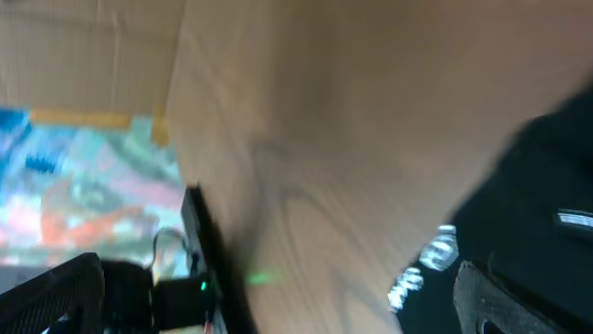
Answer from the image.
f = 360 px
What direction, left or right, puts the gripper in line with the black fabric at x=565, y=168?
Right

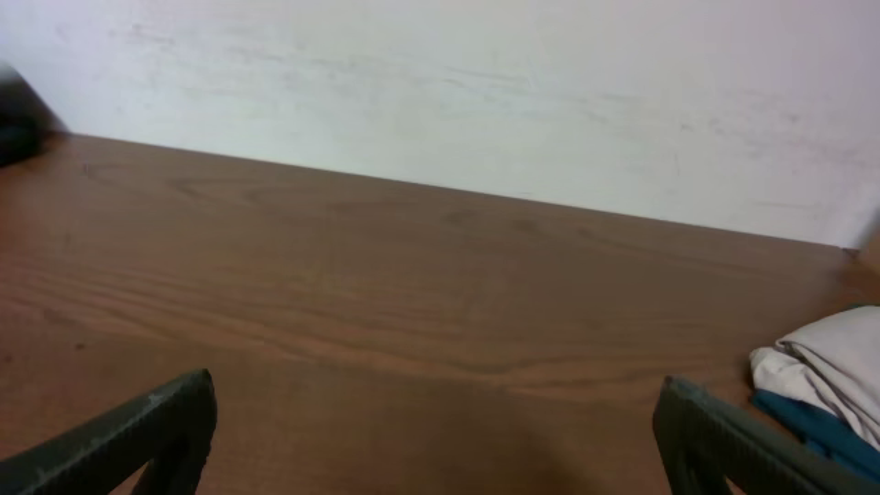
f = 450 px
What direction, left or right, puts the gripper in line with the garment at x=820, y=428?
Right

